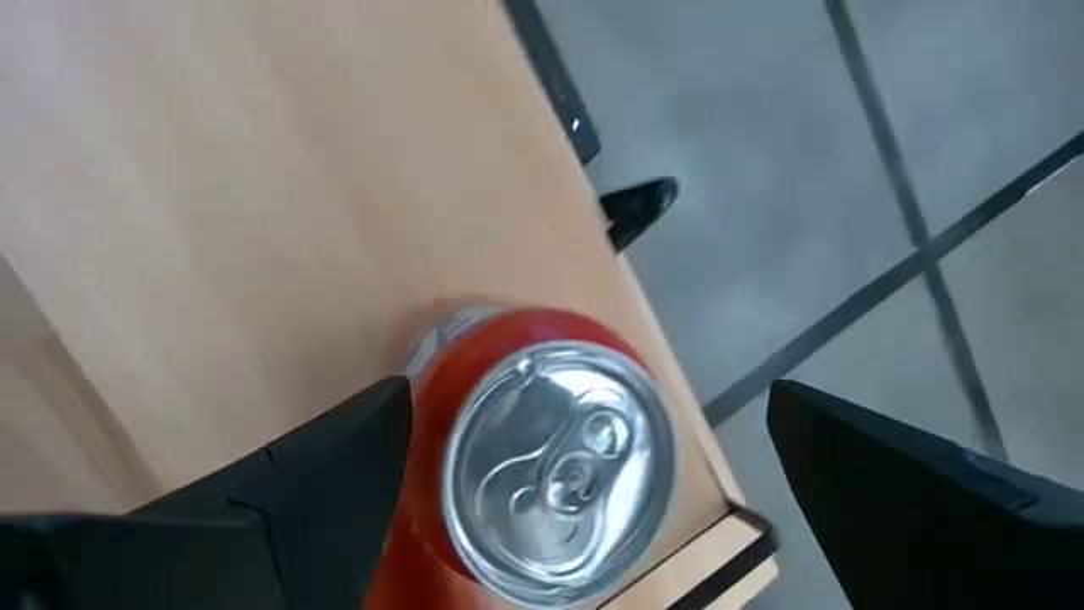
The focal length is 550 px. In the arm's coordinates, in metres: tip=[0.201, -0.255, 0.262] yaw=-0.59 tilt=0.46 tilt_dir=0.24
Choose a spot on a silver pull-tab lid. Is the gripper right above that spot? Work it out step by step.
Silver pull-tab lid: pixel (559, 458)
Spot straight below the gripper: (581, 387)
Offset right in the picture: about -0.005 m
Offset up in the picture: about -0.016 m
Picture right, in the arm's axes = (cos(yaw), sin(yaw)) = (cos(-0.59), sin(-0.59)) = (0.831, -0.556)
Picture up, in the arm's axes = (-sin(yaw), cos(yaw)) = (0.556, 0.831)
Move = offset right * picture right + offset up * picture up = -0.005 * (0.831, -0.556) + (-0.016) * (0.556, 0.831) = (-0.013, -0.011) m
Goal = tip + move = (0.201, -0.255) + (-0.013, -0.011) = (0.188, -0.266) m
Length of the move = sqrt((-0.013)^2 + (-0.011)^2) = 0.017 m
Lined up (within 0.02 m)? 0.017 < 0.02, so yes
